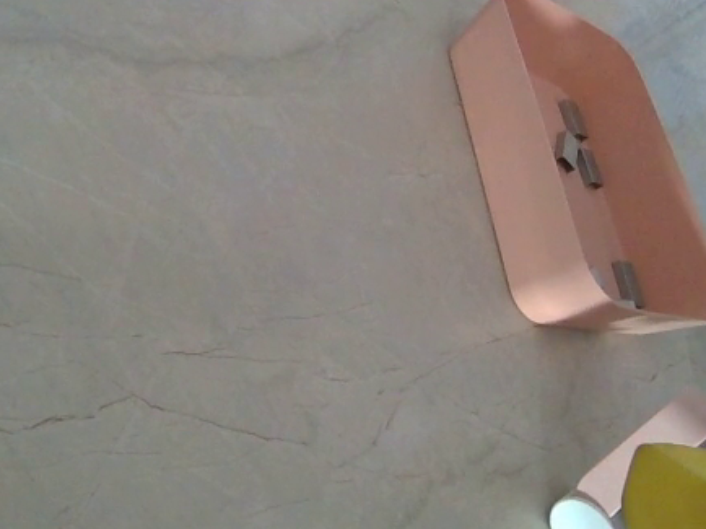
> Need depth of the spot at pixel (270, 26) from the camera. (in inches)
10.6 in
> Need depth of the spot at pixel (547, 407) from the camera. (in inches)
11.4 in
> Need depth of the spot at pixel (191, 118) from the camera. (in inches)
8.8 in
